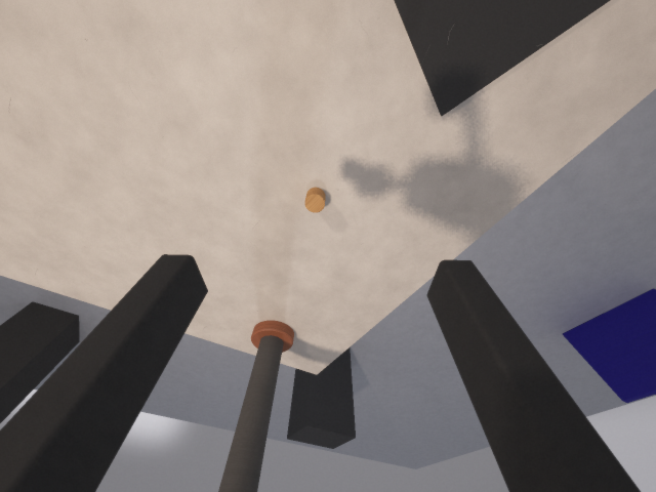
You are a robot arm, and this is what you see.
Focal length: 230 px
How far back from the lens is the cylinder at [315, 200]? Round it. ~31 centimeters
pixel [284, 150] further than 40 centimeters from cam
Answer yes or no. no
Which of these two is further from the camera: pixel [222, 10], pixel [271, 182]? pixel [271, 182]
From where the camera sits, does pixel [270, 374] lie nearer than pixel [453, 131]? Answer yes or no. no
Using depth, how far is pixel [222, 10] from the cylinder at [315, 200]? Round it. ~20 centimeters
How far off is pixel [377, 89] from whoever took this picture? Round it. ~26 centimeters
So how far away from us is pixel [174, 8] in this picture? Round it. ~22 centimeters
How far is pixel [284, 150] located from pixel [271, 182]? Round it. ~5 centimeters
